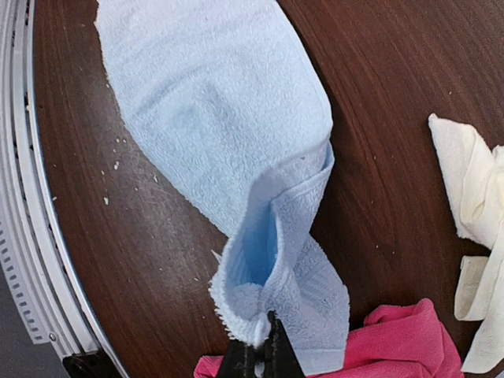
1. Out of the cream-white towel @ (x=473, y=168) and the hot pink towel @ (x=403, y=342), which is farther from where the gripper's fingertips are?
The cream-white towel.
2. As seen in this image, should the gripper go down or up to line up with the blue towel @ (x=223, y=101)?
Up.
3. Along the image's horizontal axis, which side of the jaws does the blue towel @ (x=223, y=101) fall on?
Left.
